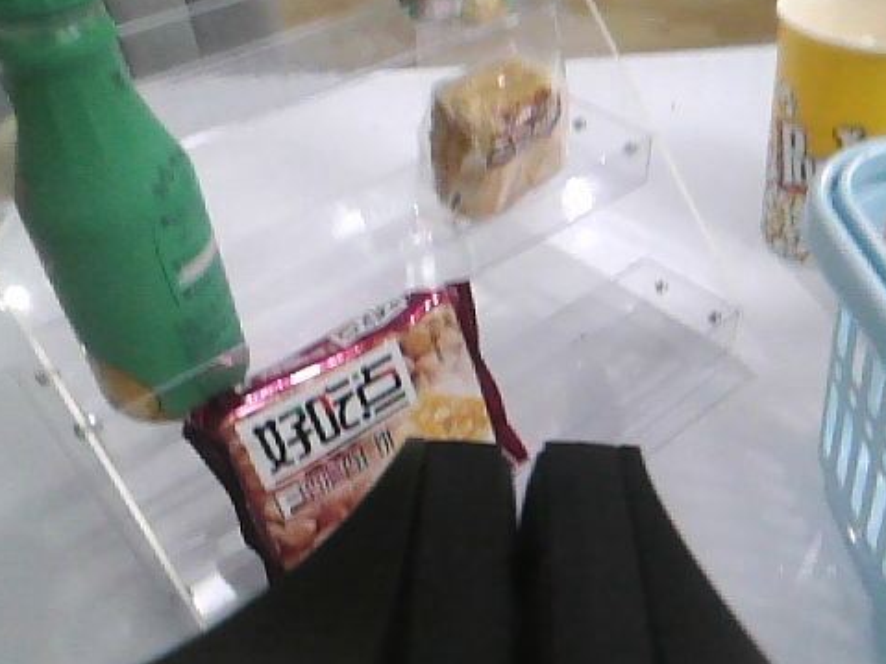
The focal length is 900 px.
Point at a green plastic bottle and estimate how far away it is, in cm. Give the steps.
Pixel: (108, 193)
Endpoints: (17, 210), (174, 138)
Size in pixels = √((174 - 17)² + (210 - 138)²) = 173 px
Physical size ≈ 6.2 cm
Depth = focal length × physical size / size in pixels = 900 × 6.2 / 173 = 32.3 cm
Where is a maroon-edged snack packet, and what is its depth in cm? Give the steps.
Pixel: (296, 442)
Endpoints: (226, 489), (485, 366)
Size in pixels = √((485 - 226)² + (489 - 366)²) = 287 px
Physical size ≈ 13.4 cm
Depth = focal length × physical size / size in pixels = 900 × 13.4 / 287 = 42.0 cm
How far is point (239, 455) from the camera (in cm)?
37.4
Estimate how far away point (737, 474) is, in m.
0.502
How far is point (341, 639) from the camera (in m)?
0.073
